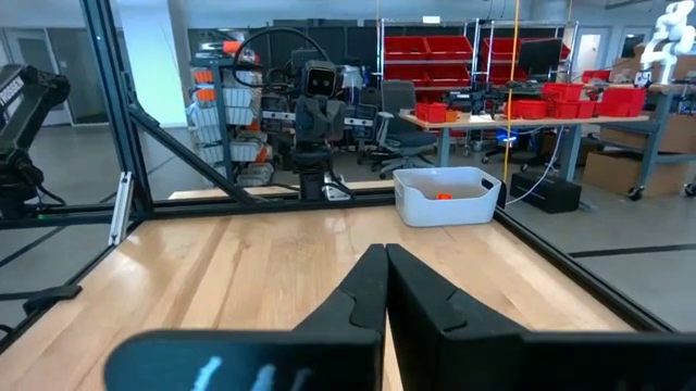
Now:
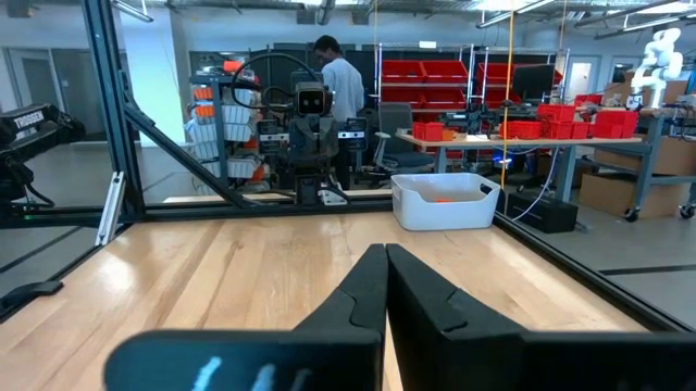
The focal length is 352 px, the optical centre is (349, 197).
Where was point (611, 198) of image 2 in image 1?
[616, 176]
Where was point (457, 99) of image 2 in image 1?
[461, 76]
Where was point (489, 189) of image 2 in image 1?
[491, 185]
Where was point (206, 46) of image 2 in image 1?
[204, 23]
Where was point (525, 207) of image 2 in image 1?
[529, 187]
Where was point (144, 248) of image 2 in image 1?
[155, 247]
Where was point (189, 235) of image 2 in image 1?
[198, 233]
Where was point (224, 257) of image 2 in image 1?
[233, 258]
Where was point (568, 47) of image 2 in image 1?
[577, 19]
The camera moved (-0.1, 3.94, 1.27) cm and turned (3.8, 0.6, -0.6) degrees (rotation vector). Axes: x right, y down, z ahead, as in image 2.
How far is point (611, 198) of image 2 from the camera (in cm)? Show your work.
Same point in image 1: (616, 176)
Lens distortion: small
With the camera's turn undone = (616, 176) rotated by (-3.8, -0.6, 0.6) degrees = (610, 202)
Shift in y = 202 - 198 = 4 px, too small to triangulate
Estimated depth: about 319.0 cm
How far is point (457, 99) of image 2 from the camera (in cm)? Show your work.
Same point in image 1: (461, 76)
Lens distortion: small
With the camera's turn undone = (461, 76) rotated by (-3.8, -0.6, 0.6) degrees = (456, 103)
Shift in y = 103 - 99 = 4 px, too small to triangulate
Estimated depth: about 414.6 cm
